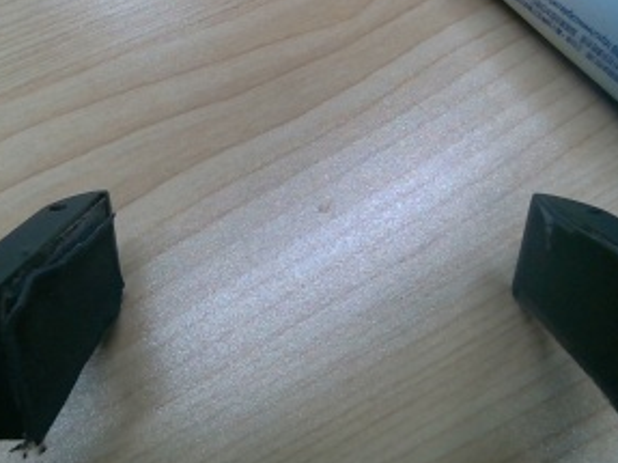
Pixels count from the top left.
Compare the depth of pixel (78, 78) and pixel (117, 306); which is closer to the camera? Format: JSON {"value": "pixel (117, 306)"}
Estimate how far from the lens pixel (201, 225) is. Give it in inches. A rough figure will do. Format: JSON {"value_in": 4}
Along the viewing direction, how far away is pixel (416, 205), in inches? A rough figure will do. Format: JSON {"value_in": 4}
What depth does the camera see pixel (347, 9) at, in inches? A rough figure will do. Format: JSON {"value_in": 5}
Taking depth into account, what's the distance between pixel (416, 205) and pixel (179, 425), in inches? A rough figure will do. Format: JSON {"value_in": 3}
